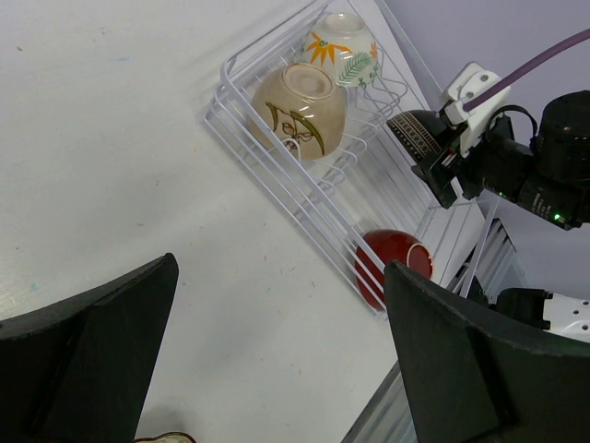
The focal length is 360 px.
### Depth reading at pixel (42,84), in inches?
13.3in

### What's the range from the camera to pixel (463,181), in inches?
15.6in

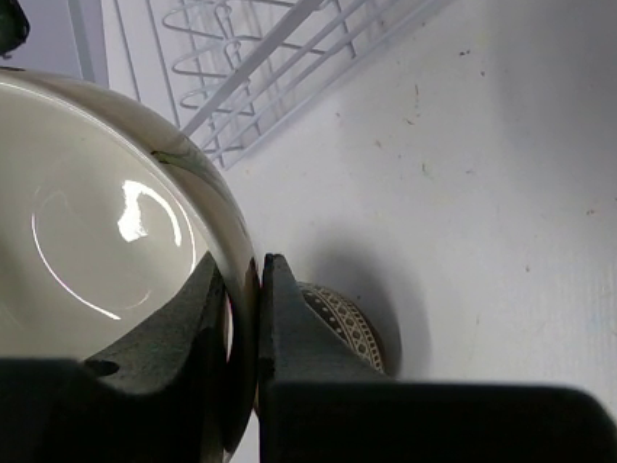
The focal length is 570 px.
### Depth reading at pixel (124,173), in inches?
6.0in

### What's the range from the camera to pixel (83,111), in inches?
4.4in

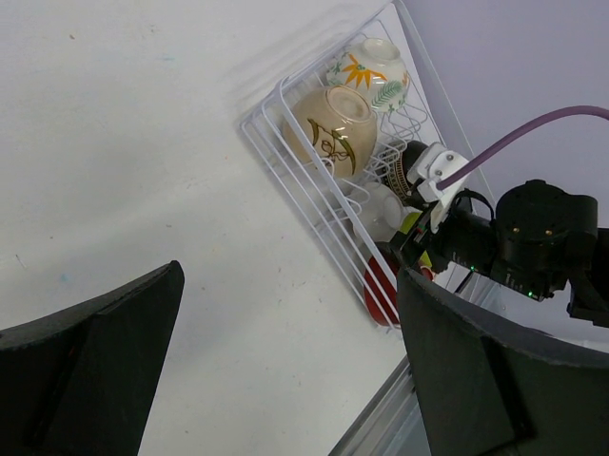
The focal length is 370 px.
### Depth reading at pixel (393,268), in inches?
19.0in

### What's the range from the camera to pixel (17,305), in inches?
11.6in

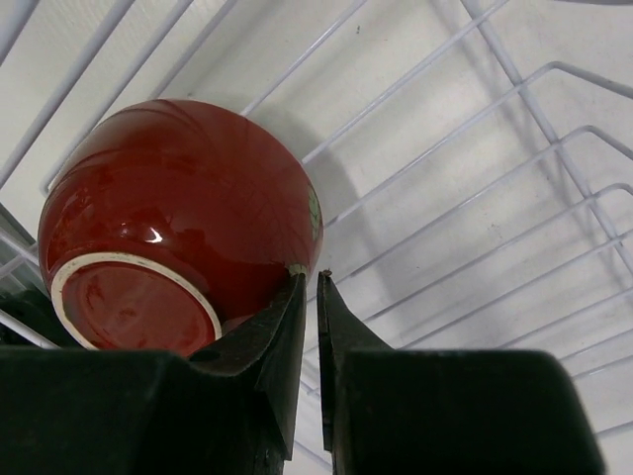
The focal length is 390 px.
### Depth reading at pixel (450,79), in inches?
6.5in

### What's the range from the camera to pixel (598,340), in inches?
9.2in

